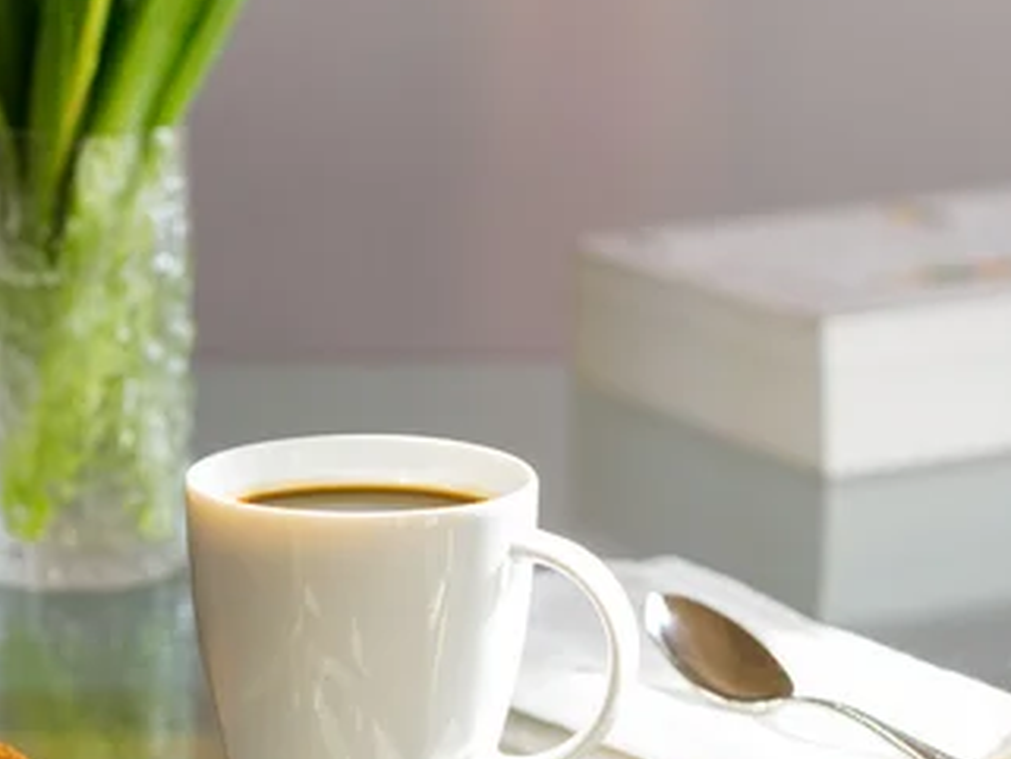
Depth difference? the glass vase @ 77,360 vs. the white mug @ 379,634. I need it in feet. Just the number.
0.8

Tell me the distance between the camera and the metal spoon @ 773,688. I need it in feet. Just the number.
3.7

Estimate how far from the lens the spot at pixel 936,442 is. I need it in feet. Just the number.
4.6

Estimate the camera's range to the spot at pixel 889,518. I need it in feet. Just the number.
4.4

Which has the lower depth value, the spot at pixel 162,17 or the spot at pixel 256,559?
spot at pixel 256,559

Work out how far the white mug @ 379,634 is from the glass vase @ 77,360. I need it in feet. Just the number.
0.8

